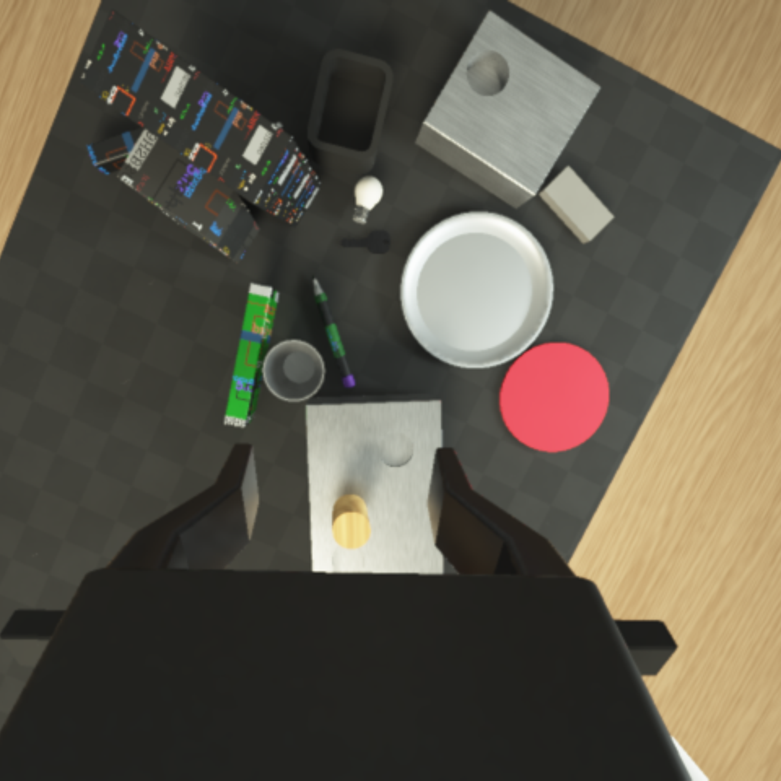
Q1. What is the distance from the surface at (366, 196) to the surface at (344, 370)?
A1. Roughly 14.9 cm

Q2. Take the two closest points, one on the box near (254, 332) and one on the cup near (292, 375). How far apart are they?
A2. Roughly 0.9 cm

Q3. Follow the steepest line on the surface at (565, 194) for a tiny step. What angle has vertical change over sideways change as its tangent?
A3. Roughly 0°

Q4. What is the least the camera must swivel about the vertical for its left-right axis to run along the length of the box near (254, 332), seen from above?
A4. Roughly 77°

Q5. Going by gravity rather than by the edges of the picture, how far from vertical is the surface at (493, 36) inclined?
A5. Roughly 90°

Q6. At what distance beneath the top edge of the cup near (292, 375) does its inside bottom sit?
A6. Roughly 5.8 cm

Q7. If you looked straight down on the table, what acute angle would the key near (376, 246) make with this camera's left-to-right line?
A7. Roughly 0°

